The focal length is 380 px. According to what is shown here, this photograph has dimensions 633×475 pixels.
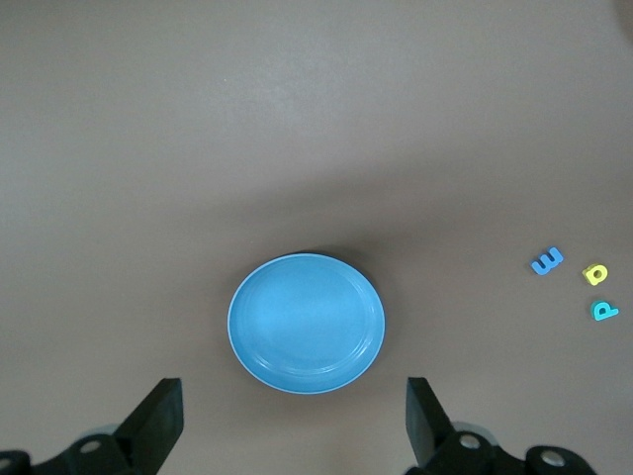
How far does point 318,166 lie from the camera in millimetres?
451

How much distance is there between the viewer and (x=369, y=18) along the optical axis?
408 mm

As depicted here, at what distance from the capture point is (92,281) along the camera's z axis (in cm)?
48.6

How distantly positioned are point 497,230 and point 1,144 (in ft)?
1.957

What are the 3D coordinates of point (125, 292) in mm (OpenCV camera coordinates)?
(-251, 65, 491)

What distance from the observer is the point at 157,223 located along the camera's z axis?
1.532ft

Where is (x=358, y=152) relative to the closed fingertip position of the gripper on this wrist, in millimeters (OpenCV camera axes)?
(56, -166, 283)

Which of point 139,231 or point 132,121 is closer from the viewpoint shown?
point 132,121

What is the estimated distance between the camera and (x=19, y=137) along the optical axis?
43.6cm

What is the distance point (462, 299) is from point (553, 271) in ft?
0.398

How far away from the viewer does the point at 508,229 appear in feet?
1.560

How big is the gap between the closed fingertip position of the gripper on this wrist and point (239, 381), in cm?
40.2

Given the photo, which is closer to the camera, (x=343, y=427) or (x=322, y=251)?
(x=322, y=251)

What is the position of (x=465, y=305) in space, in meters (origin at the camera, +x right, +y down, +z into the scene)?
(0.192, 0.083, 0.504)

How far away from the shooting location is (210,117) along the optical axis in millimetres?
434

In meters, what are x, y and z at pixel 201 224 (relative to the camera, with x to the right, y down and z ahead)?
(-0.144, -0.022, 0.468)

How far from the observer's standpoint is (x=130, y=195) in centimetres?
45.7

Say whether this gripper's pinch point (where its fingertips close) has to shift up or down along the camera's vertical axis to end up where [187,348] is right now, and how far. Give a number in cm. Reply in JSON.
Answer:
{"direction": "down", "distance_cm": 8.2}

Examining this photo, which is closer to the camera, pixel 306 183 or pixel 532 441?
pixel 306 183

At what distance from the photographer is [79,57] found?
1.359 feet

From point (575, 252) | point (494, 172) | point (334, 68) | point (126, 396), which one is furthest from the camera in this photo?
point (126, 396)

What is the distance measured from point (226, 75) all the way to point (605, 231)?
49.7 cm

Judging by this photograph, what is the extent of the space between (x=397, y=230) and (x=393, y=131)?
118 millimetres

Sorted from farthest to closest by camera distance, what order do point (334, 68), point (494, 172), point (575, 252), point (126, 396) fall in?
point (126, 396) → point (575, 252) → point (494, 172) → point (334, 68)

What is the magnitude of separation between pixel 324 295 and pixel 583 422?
17.12 inches

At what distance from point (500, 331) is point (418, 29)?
1.281 ft

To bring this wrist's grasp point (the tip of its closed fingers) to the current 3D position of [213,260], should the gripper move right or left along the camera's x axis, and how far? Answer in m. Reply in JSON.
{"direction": "left", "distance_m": 0.123}
